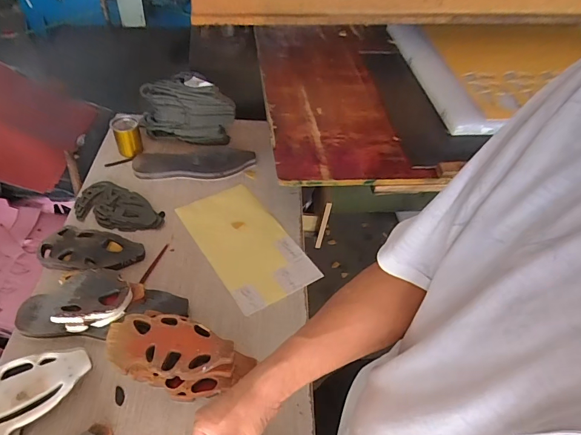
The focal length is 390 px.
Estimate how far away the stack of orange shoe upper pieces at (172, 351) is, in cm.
66.7
